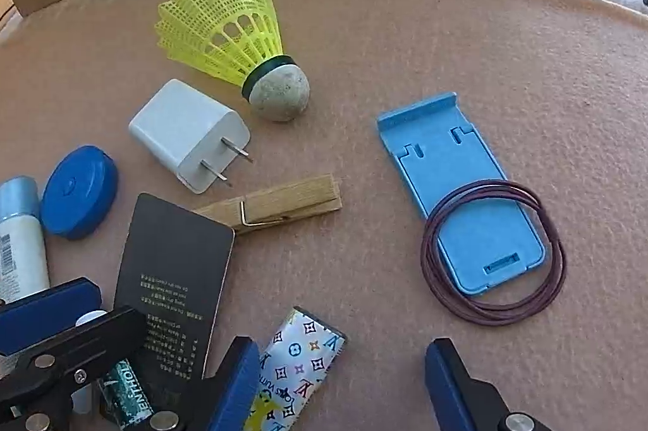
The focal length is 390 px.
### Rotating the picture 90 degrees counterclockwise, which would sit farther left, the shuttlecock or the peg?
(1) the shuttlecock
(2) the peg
1

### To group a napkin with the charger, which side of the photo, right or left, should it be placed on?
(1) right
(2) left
2

